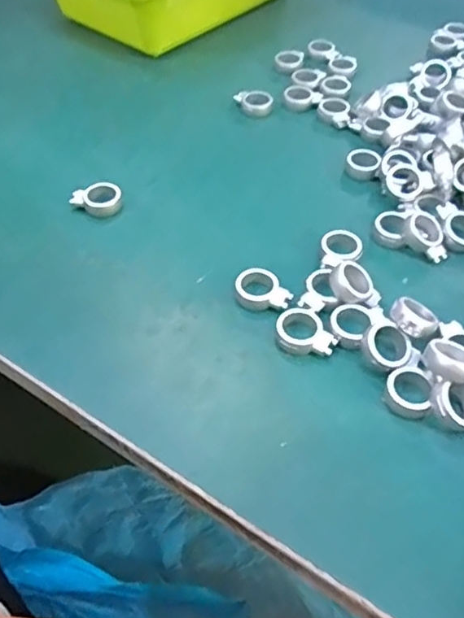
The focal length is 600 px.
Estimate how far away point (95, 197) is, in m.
0.41
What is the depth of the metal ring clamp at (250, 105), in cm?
49.9
